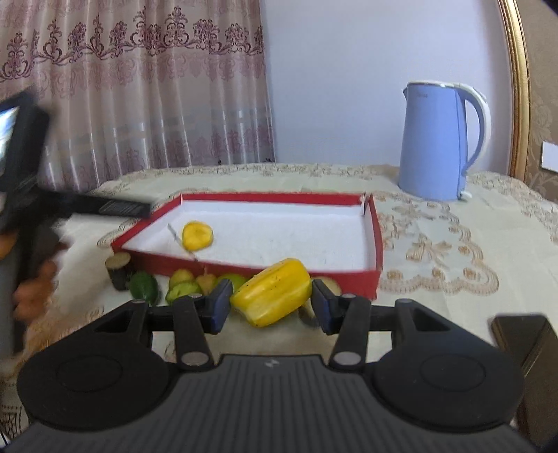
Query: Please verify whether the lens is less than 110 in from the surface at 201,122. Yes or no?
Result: yes
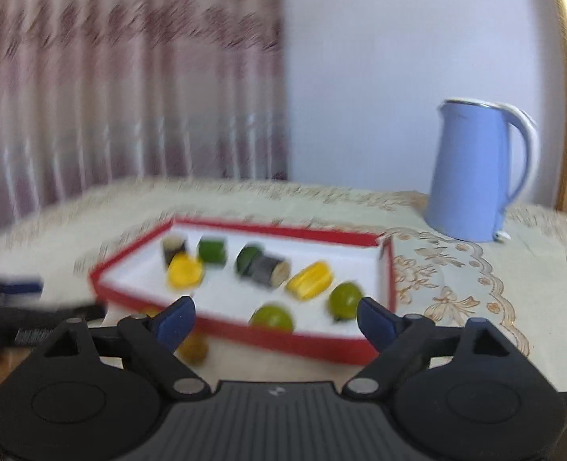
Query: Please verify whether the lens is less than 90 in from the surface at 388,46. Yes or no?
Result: yes
